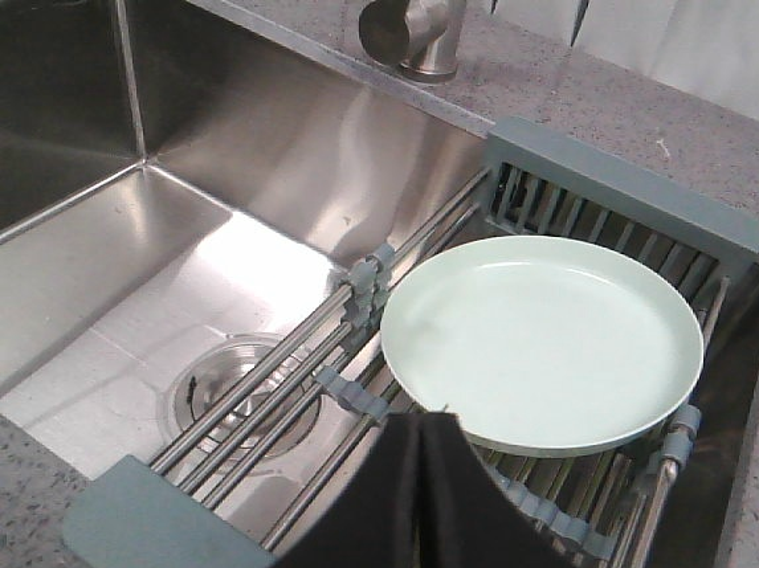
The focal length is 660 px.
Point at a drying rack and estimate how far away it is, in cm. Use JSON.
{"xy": [546, 184], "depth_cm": 44.8}
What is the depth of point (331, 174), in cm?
55.4
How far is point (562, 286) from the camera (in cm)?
41.1
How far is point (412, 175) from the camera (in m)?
0.510
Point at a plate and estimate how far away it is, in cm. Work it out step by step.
Location: (560, 347)
Endpoints: (382, 346), (702, 346)
Size in pixels = 702 − 382 = 320 px
Physical size ≈ 16.7 cm
Distance = focal length × physical size / size in pixels = 660 × 16.7 / 320 = 34.4 cm
